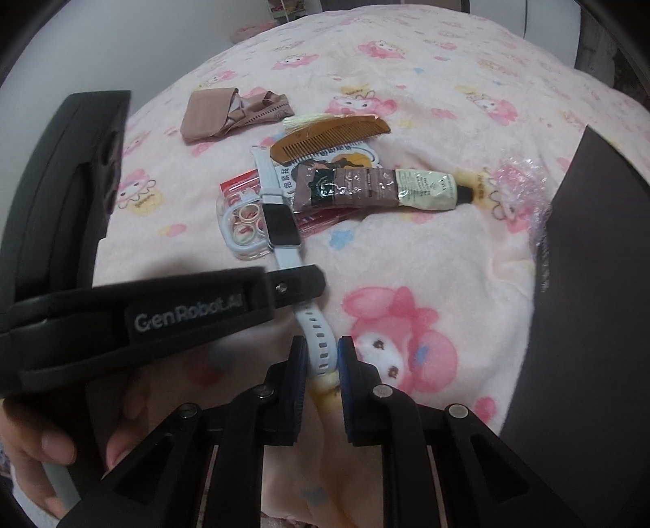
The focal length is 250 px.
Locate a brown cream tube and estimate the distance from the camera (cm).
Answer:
[378,189], 16.8 cm

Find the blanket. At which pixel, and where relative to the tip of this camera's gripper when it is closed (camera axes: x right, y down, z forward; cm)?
(426, 252), offset (6.7, -5.3, 2.4)

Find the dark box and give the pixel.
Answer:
(589,284)

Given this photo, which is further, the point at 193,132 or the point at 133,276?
the point at 193,132

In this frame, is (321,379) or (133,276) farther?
(133,276)

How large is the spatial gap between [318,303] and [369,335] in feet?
0.119

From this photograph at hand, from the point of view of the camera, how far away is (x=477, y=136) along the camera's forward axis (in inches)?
7.78

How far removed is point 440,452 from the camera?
0.061 metres

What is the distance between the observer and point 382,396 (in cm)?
7.8

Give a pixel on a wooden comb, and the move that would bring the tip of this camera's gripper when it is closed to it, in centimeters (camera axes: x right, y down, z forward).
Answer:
[329,136], offset (0.5, -16.4, 7.2)

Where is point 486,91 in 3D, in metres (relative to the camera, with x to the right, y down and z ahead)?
(0.243, -0.275, 0.232)

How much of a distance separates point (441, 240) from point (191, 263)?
0.623 feet

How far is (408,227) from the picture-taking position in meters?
0.167

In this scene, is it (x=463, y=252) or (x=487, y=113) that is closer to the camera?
(x=463, y=252)

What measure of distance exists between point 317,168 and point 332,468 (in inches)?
8.24

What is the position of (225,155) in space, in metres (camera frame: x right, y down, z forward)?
(-0.106, -0.134, 0.237)

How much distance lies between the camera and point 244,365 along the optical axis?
135mm

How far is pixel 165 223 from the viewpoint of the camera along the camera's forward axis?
20.6 centimetres

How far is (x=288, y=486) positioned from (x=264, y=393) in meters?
0.085

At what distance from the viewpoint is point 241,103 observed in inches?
10.03

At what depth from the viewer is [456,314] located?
13.5 cm
